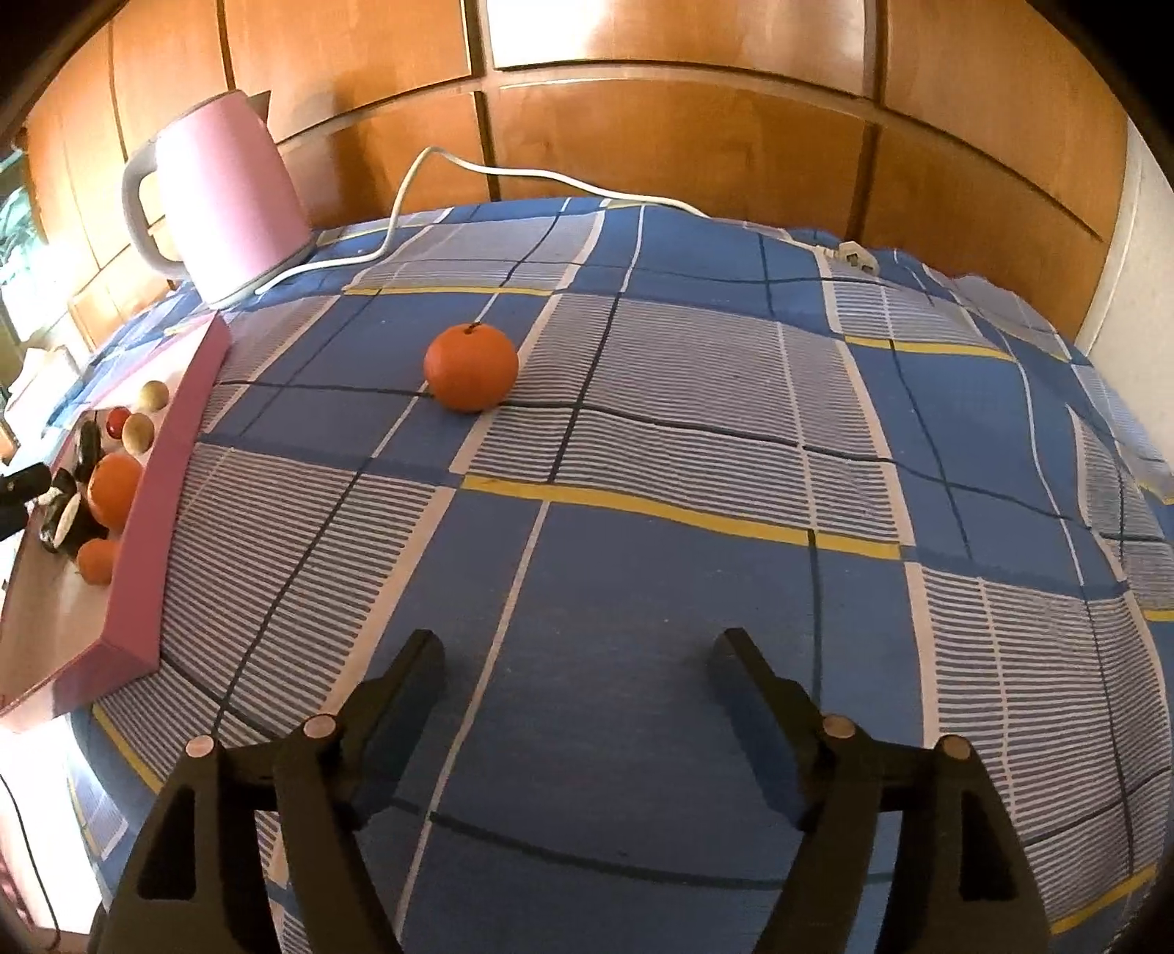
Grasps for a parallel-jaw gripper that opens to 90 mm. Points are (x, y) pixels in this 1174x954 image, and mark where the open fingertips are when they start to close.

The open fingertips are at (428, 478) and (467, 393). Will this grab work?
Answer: No

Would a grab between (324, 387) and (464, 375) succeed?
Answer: No

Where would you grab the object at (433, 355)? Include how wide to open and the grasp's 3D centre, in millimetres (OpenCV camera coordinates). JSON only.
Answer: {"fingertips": [[399, 384], [566, 377]], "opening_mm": 77, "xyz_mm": [-43, -58, 188]}

